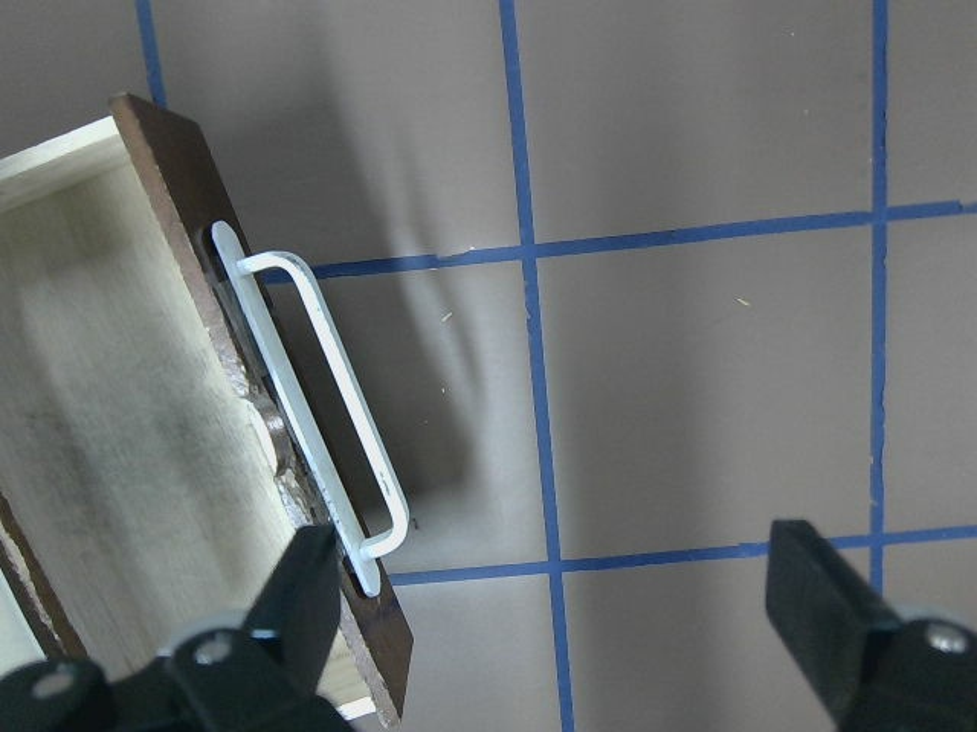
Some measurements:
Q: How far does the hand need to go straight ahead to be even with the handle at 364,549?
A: Approx. 18.7 centimeters.
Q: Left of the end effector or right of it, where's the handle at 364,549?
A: Left.
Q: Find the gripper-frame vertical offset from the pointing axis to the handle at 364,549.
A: Down: 9.7 centimeters.
